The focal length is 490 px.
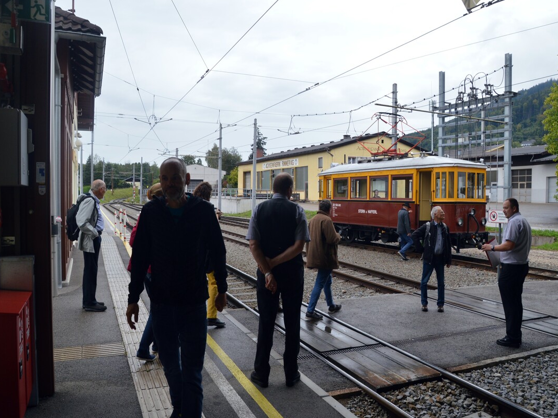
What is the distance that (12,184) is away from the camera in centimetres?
377

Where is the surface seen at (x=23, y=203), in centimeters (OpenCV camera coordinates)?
(-210, -5, 413)

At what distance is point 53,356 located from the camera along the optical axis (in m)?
4.31

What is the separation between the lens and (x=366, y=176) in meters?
18.2

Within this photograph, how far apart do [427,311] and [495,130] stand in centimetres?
1891

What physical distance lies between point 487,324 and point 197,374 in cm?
528

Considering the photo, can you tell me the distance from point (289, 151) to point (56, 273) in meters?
49.7

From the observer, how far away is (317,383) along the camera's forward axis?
5.01 metres

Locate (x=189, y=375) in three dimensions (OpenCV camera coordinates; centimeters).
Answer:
(-61, 114, 338)

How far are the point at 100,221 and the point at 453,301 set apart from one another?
6.14 meters

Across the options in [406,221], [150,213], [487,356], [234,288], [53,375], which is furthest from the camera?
[406,221]

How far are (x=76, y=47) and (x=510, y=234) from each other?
957 cm

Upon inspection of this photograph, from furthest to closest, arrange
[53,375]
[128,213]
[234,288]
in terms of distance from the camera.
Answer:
[128,213] → [234,288] → [53,375]

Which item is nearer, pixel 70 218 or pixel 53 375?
pixel 53 375

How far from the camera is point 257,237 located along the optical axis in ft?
15.8

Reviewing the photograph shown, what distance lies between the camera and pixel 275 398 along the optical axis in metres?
4.43

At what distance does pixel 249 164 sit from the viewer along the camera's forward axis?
61160mm

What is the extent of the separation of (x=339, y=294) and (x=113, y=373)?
5658mm

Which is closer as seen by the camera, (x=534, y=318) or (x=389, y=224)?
(x=534, y=318)

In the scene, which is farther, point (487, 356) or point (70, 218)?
point (70, 218)

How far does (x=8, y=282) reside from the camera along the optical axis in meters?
4.06

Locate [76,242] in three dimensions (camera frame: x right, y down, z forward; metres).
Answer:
(-6.87, 1.15, 16.99)

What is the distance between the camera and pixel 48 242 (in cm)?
421
